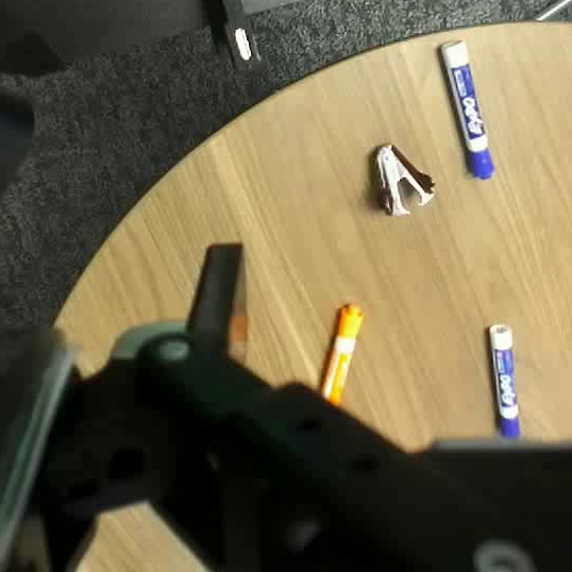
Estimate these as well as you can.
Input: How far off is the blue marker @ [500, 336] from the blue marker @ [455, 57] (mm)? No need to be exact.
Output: 261 millimetres
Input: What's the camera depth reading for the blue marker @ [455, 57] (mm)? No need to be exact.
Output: 640 millimetres
